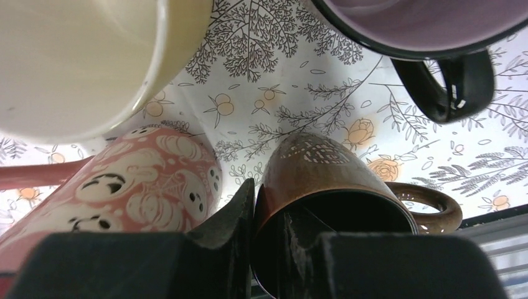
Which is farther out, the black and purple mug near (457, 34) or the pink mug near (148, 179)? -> My answer is the pink mug.
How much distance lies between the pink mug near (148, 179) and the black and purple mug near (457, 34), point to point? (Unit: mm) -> Somewhere around 138mm.
